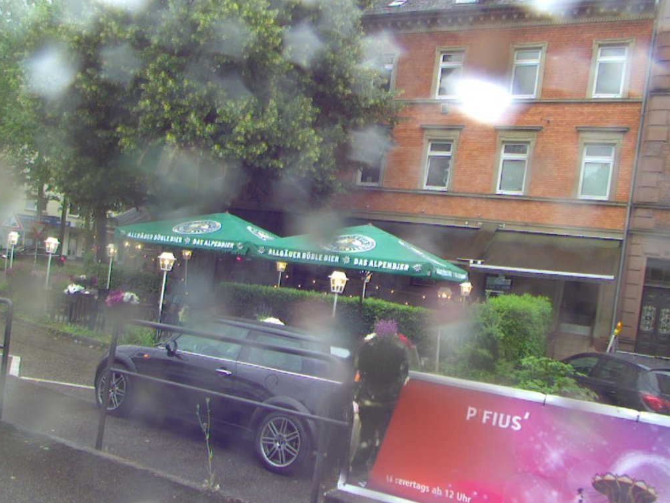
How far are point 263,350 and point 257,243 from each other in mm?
7955

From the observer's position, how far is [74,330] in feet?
49.5

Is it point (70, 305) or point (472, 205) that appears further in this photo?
point (472, 205)

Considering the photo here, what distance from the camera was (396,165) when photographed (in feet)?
88.1

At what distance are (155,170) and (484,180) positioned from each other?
12.8 meters

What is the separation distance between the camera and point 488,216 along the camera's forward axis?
993 inches

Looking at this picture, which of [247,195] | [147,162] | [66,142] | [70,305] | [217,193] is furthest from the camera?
[247,195]

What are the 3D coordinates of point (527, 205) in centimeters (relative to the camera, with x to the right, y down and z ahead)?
(690, -156, 2471)

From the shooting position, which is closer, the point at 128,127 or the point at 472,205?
the point at 128,127

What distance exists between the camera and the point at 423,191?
2614 cm

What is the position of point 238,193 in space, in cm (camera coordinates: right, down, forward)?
(-363, -207, 2414)

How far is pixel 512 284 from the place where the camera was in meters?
24.8

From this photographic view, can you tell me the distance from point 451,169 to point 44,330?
644 inches

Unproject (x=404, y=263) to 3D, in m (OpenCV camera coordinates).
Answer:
(1.36, 0.24, 13.21)

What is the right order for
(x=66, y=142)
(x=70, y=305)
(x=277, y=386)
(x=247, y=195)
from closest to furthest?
(x=277, y=386)
(x=70, y=305)
(x=66, y=142)
(x=247, y=195)

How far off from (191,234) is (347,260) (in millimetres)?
4301

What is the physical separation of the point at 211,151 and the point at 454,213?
11.0m

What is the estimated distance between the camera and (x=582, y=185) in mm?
24237

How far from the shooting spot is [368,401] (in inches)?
282

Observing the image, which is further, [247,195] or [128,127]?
[247,195]

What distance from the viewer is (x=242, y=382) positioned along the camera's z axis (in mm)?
6811

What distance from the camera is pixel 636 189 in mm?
23351

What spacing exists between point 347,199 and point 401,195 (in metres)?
2.32
